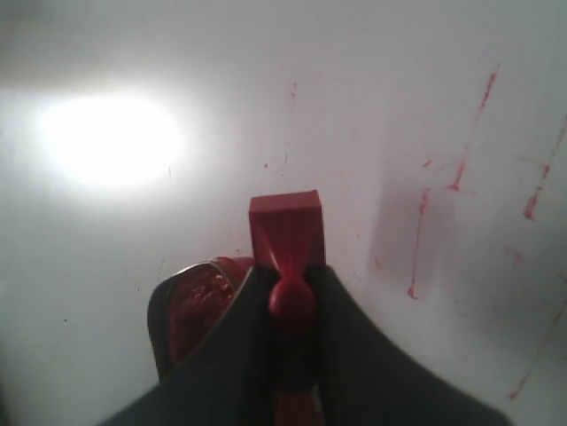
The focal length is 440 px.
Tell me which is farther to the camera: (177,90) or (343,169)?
(177,90)

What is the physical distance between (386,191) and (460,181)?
1.00 inches

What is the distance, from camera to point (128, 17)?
0.280 m

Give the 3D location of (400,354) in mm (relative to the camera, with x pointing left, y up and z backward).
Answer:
(-20, -27, -74)

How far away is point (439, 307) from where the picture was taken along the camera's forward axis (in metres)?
0.139

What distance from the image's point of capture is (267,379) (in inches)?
4.07

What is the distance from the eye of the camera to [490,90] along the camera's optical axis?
5.03 inches

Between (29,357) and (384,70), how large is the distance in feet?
1.463

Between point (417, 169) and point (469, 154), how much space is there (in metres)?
0.017

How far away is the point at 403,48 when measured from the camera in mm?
147

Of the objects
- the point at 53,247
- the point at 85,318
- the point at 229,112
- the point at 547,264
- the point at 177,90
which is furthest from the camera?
the point at 53,247

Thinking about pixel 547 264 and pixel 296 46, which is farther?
pixel 296 46

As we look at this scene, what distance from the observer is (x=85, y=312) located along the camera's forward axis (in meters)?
0.335

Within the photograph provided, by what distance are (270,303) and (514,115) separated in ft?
0.281

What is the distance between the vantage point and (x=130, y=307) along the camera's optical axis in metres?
0.283

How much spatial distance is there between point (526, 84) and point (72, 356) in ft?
1.210

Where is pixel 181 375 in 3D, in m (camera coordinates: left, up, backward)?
(0.017, -0.030, -0.073)

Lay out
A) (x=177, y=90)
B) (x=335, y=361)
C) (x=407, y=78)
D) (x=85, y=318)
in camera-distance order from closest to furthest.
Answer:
(x=335, y=361)
(x=407, y=78)
(x=177, y=90)
(x=85, y=318)

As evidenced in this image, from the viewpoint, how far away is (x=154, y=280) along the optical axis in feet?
0.860

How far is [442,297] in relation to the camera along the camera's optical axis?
0.455 feet

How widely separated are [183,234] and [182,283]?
0.037 metres

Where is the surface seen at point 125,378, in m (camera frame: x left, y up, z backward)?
(0.104, -0.121, -0.291)

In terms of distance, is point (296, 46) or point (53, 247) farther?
point (53, 247)
